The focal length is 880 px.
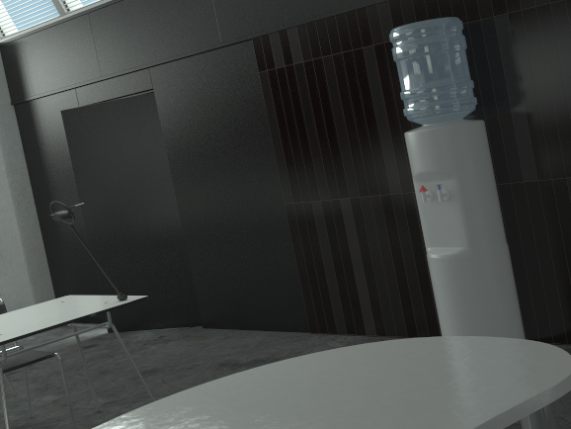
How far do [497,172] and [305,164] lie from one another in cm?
132

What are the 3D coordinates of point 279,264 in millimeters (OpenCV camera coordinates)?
(-45, 336, 5947)

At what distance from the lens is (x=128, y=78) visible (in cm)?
657

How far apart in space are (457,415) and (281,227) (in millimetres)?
4178

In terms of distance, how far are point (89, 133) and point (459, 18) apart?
10.6 ft

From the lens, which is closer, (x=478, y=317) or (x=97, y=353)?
(x=478, y=317)

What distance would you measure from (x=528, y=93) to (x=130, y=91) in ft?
10.4

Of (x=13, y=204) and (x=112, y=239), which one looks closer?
(x=112, y=239)

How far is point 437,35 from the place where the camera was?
4.37m

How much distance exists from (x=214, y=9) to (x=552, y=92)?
242 cm

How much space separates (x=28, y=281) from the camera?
25.1 ft

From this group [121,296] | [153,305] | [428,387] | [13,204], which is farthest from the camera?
[13,204]

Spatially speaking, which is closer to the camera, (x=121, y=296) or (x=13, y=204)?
(x=121, y=296)

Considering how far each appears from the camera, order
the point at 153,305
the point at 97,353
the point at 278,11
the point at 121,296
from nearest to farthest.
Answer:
the point at 121,296
the point at 278,11
the point at 97,353
the point at 153,305

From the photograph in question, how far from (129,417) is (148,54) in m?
4.66

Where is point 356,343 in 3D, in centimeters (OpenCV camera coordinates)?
(43, 79, 544)

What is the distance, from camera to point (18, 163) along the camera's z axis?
764cm

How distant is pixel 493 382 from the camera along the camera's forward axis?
188 cm

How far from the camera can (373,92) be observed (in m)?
5.15

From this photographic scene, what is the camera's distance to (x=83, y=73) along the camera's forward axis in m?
6.89

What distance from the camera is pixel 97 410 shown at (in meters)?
4.83

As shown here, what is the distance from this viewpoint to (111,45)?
6604mm

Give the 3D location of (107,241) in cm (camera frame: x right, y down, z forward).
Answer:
(-140, 21, 685)
